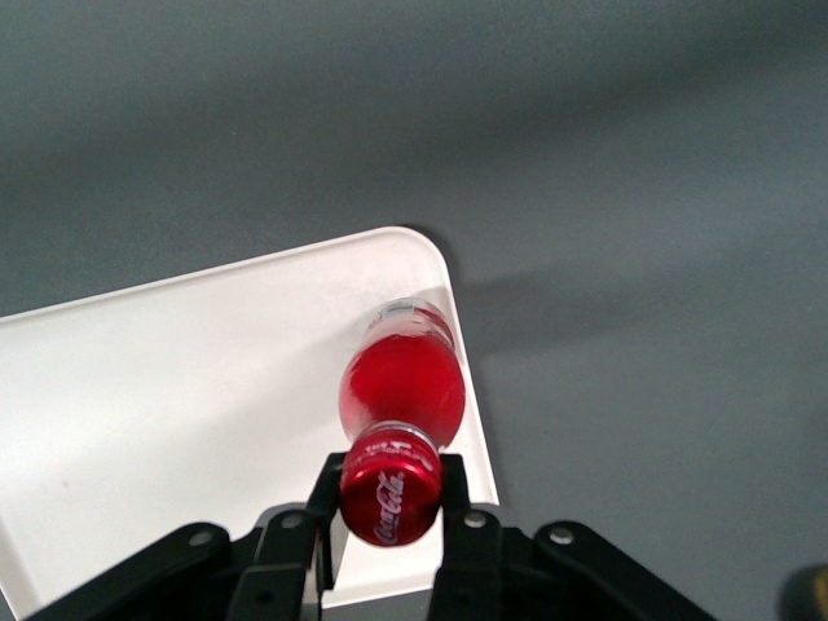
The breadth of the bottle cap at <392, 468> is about 25 millimetres.
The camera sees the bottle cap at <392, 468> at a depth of 122 millimetres.
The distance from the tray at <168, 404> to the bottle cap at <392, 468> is 278 millimetres.
